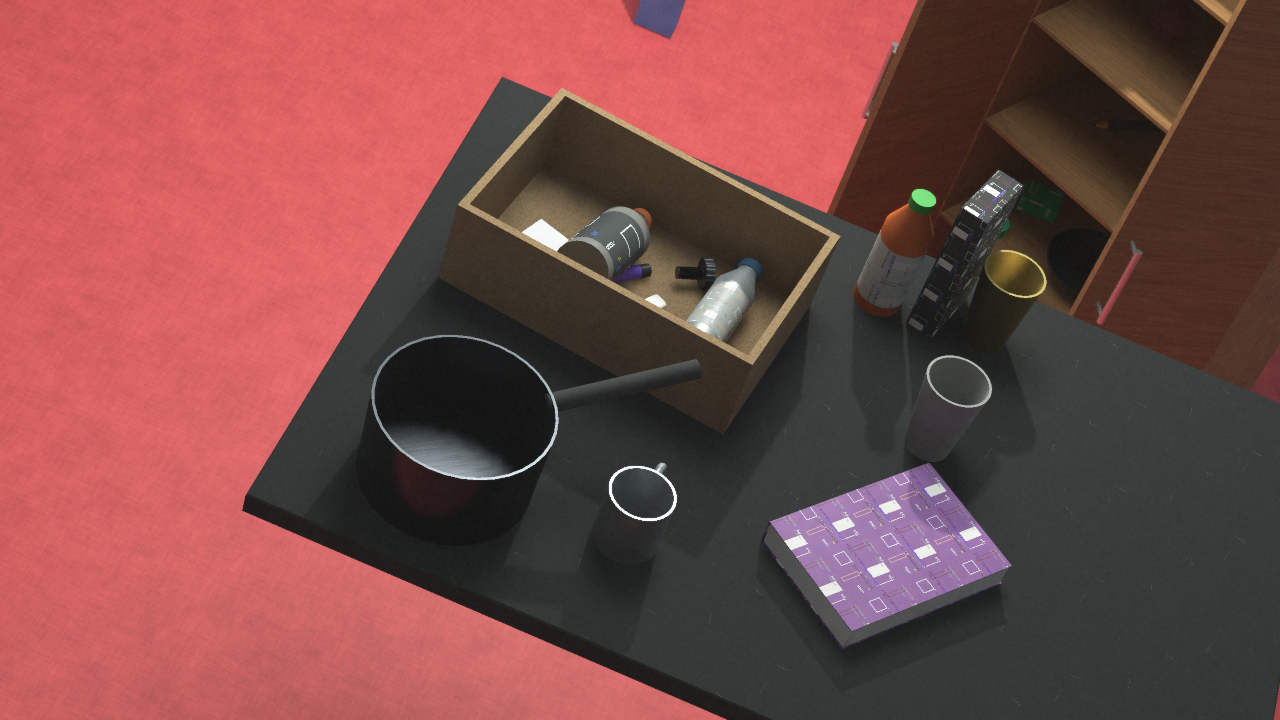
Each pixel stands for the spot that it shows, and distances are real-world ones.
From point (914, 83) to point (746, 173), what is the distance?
70.0 centimetres

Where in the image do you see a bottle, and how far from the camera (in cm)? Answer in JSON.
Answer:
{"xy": [896, 256], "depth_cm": 296.0}

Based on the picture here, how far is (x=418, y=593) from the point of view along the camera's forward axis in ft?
12.276

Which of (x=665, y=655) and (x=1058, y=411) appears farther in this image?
(x=1058, y=411)

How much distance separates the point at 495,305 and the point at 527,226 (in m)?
0.146

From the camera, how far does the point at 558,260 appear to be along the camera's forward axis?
2.786m

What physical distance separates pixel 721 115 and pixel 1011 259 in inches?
67.51

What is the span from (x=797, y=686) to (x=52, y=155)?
6.691 ft

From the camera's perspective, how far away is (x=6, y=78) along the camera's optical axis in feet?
13.957

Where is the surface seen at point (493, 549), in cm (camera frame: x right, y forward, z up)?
(-15.6, 264.1, -20.1)

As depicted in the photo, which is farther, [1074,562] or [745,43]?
[745,43]

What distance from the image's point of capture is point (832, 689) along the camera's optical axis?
2629 millimetres

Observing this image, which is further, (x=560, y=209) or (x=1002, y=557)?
(x=560, y=209)

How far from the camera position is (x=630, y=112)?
460.2cm

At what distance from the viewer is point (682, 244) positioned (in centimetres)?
302.6

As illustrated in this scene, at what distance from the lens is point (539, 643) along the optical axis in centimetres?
373.6

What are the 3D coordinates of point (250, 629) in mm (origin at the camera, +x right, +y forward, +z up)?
(-567, 3622, -392)

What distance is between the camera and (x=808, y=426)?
287.8cm
